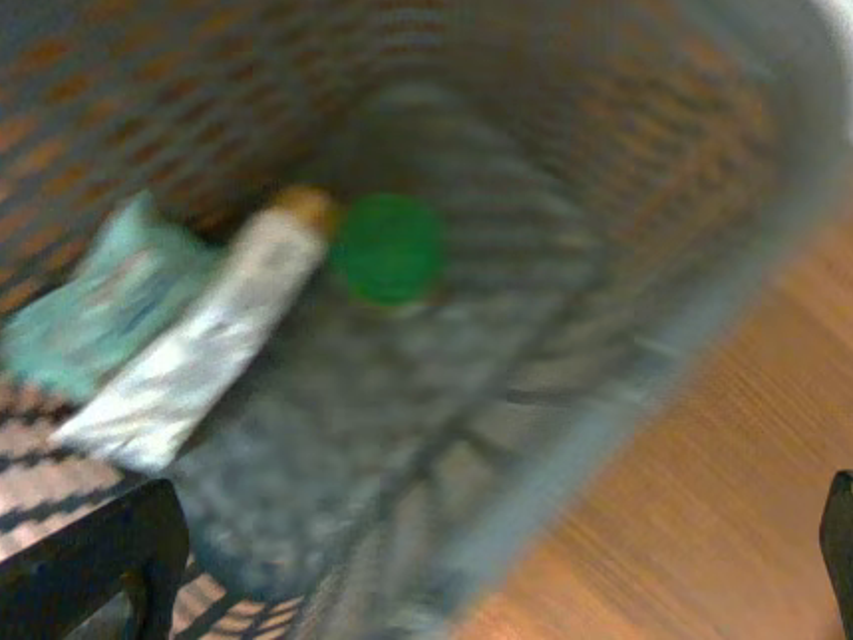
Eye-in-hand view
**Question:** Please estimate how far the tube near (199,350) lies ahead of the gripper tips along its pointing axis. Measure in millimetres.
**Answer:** It's 270 mm.

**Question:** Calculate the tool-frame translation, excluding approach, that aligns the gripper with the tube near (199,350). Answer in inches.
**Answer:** The sideways and vertical offset from the gripper's axis to the tube near (199,350) is 7.6 in to the left and 5.6 in down.

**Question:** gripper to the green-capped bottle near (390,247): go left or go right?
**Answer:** Easy: left.

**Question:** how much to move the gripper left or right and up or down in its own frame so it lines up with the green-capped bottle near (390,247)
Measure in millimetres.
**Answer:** It's 72 mm to the left and 82 mm down in the gripper's frame.

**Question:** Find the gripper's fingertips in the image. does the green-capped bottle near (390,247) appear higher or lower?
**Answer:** In the image, the green-capped bottle near (390,247) appears higher than the gripper's fingertips.

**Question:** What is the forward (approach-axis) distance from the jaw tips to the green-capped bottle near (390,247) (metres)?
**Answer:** Around 0.295 m forward.

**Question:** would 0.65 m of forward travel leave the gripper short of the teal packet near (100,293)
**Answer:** No

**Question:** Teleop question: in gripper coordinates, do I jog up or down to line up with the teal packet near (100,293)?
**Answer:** In the tool frame, the vertical direction toward the teal packet near (100,293) is down.

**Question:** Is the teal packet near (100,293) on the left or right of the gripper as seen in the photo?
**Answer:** Easy: left.

